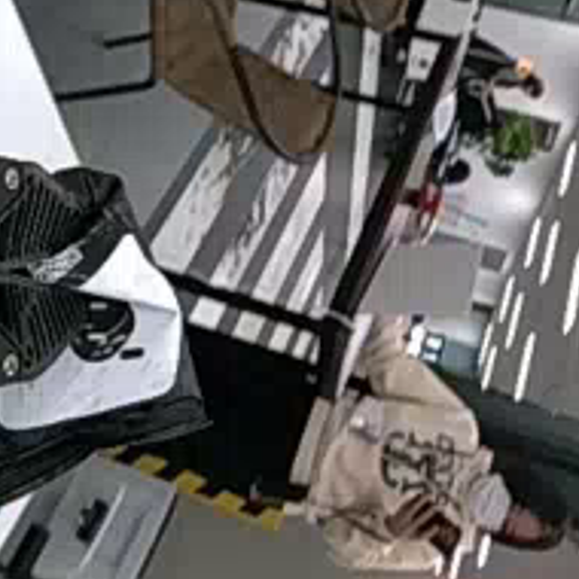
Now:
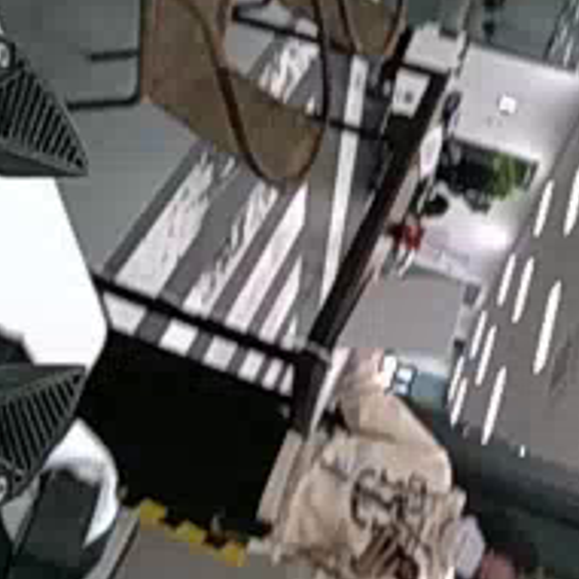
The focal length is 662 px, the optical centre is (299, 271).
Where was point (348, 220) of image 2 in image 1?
[368, 191]
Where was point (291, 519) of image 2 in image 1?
[323, 482]
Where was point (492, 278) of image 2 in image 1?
[518, 243]
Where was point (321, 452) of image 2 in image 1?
[350, 417]
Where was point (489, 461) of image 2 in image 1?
[515, 421]
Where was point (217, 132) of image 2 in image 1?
[232, 110]
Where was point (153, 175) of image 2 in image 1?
[173, 156]
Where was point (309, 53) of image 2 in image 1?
[320, 26]
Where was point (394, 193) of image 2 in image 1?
[409, 160]
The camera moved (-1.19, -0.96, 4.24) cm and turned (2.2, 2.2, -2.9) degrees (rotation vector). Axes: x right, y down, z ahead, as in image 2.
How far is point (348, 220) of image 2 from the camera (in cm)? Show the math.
Same point in image 1: (368, 191)
Lens distortion: small
With the camera's turn undone = (368, 191) rotated by (-2.2, -2.2, 2.9) degrees = (345, 220)
Parallax in x = 345 - 348 = -3 px, too small to triangulate
Estimated depth ~ 684.1 cm
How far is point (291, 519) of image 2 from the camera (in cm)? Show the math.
Same point in image 1: (323, 482)
Lens distortion: small
With the camera's turn undone = (323, 482) rotated by (-2.2, -2.2, 2.9) degrees = (286, 511)
Parallax in y = 511 - 519 = -8 px, too small to triangulate
Estimated depth ~ 168.9 cm
